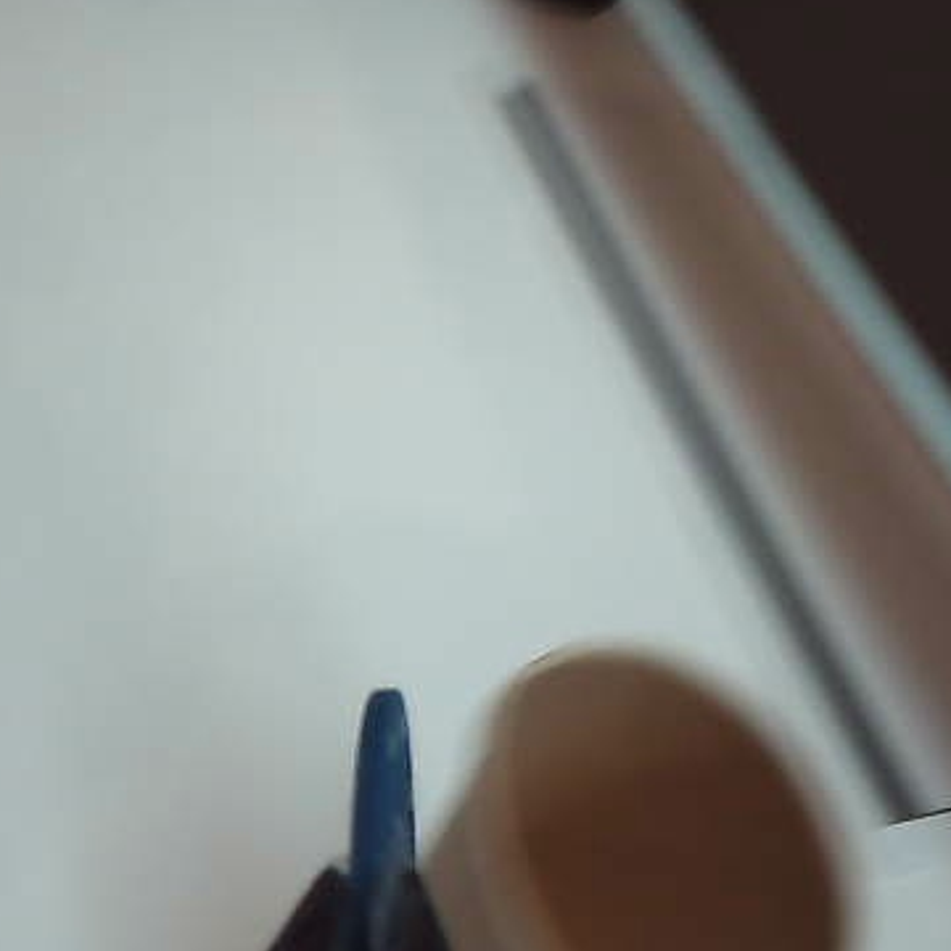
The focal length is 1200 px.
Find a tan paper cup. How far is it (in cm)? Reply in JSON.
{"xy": [632, 873], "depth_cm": 25.4}
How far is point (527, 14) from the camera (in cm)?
64.5
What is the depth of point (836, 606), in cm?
41.9
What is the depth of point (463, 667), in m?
0.332
